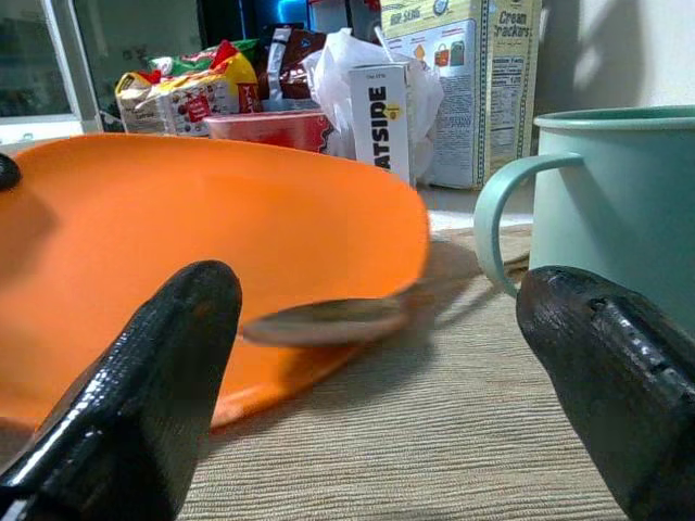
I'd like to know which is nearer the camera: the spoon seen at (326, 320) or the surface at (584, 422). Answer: It looks like the surface at (584, 422) is nearer.
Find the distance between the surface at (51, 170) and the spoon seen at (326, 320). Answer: That's roughly 7.6 inches.
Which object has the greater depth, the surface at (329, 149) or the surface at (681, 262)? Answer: The surface at (329, 149) is farther.
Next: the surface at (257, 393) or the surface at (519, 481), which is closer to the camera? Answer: The nearer one is the surface at (519, 481).
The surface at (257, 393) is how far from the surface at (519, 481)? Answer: About 3.0 inches.
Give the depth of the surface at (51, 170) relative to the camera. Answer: The camera is 9.5 inches from the surface at (51, 170).
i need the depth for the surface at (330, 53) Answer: About 13.8 inches from the camera.
